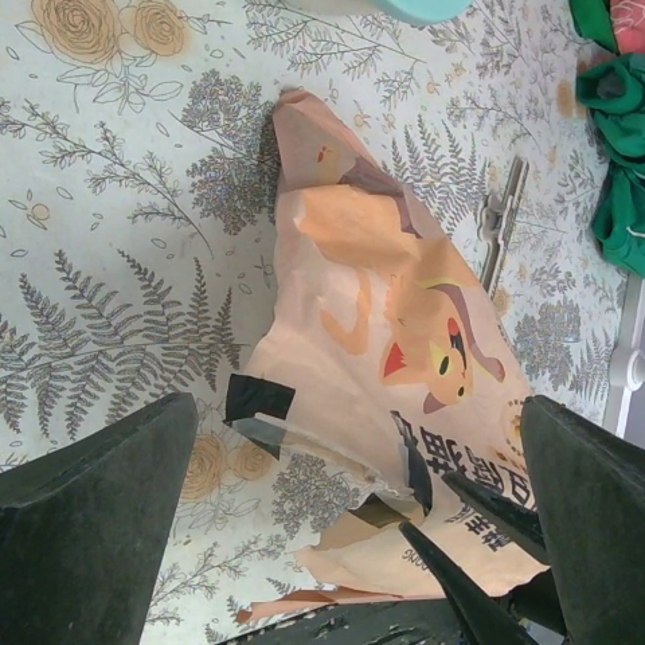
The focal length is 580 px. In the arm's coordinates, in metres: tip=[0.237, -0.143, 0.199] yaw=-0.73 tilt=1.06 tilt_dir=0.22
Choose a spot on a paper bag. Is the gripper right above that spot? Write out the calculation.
Paper bag: at (382, 356)
Where the gripper would land: (81, 343)
Gap right in the picture: about 0.111 m
Gap up in the picture: about -0.008 m
Picture right, in the arm's axes = (cos(yaw), sin(yaw)) = (cos(-0.73), sin(-0.73)) = (0.745, -0.667)
Picture up, in the arm's axes = (-sin(yaw), cos(yaw)) = (0.667, 0.745)
Move = gap right * picture right + gap up * picture up = 0.111 * (0.745, -0.667) + (-0.008) * (0.667, 0.745) = (0.077, -0.080) m
Target = tip + move = (0.237, -0.143) + (0.077, -0.080) = (0.314, -0.223) m
Length of the move = sqrt(0.077^2 + (-0.080)^2) = 0.111 m
Lined up (within 0.02 m)? 0.111 >= 0.02, so no
